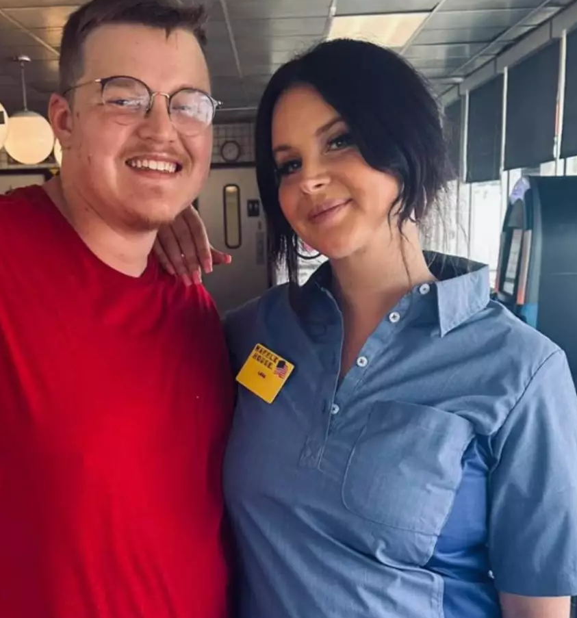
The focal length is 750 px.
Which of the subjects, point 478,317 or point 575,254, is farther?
point 575,254

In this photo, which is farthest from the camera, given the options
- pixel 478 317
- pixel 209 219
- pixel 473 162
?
pixel 209 219

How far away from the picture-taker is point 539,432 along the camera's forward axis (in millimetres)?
1000

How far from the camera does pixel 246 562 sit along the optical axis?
108 cm

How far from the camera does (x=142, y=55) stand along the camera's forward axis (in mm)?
1052

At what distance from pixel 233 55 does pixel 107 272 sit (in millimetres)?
6128

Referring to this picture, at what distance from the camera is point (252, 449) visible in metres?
1.08

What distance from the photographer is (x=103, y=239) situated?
107 cm

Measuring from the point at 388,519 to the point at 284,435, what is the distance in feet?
0.60

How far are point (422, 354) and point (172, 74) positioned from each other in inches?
21.0

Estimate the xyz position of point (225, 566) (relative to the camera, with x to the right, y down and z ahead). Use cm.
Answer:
(-9, 39, 110)

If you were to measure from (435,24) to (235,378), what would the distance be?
5.48 meters

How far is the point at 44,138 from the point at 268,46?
7.07ft

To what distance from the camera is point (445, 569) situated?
105 centimetres

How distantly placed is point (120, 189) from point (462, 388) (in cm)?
54

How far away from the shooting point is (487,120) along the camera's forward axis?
8016 mm

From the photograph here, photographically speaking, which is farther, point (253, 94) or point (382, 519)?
point (253, 94)

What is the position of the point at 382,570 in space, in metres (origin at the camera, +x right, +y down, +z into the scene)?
(0.13, 0.35, 1.00)

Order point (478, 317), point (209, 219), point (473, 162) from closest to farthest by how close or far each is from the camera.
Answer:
point (478, 317), point (473, 162), point (209, 219)

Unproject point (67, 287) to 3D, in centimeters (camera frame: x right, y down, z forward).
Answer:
(-30, -3, 98)

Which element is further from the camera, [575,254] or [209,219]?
[209,219]

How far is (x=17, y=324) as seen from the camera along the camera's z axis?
3.00 ft

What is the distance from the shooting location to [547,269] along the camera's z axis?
3.93 metres
